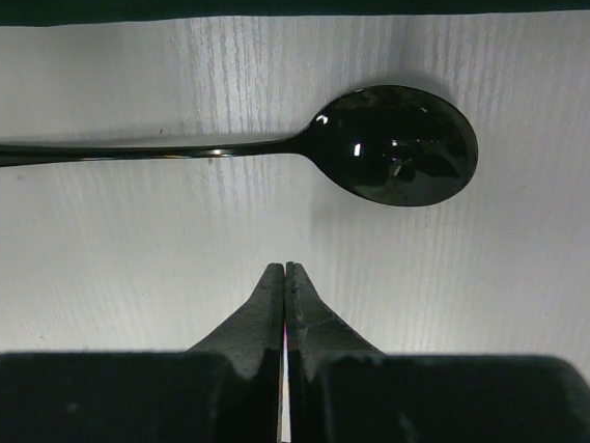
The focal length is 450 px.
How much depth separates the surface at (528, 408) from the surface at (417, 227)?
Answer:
About 5.3 inches
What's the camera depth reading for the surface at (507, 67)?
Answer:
About 5.3 inches
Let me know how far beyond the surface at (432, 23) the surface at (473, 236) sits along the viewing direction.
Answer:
About 1.2 inches
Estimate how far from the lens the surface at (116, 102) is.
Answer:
About 6.3 inches
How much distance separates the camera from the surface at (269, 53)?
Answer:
About 5.7 inches
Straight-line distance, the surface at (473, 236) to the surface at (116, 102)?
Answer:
About 5.4 inches
